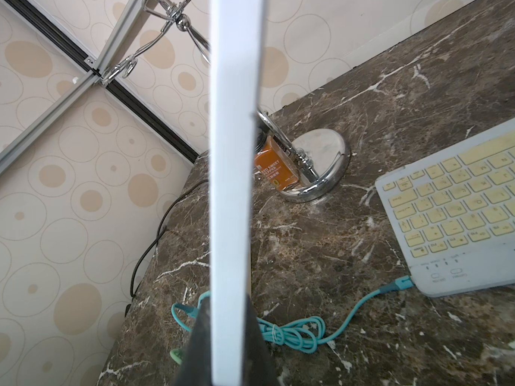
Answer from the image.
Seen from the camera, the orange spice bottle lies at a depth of 15.8 inches.
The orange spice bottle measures 1.9 inches across.
